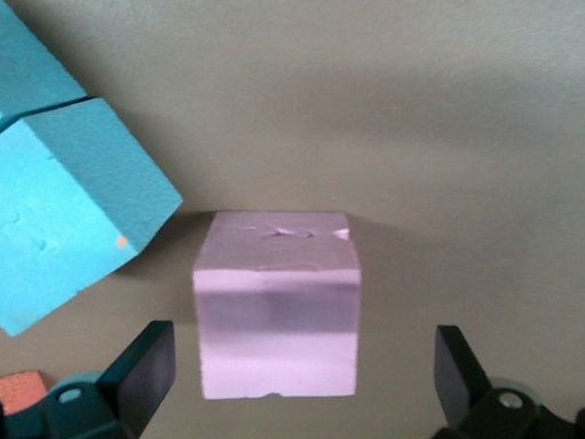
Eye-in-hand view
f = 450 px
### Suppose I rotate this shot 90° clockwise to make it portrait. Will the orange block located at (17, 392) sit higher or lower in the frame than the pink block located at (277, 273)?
higher

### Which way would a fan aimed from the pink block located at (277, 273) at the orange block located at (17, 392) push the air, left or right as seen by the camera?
left

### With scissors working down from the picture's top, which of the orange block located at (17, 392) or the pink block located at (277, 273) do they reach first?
the pink block

